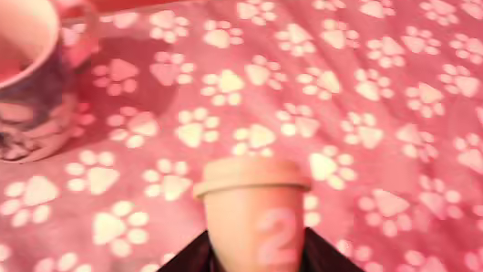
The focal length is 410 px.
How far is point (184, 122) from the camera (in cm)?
28.9
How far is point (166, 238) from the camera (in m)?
0.25
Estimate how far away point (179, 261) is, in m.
0.10
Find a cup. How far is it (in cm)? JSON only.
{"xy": [3, 66], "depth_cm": 27.4}
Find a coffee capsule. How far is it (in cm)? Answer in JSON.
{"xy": [252, 234], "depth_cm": 10.6}
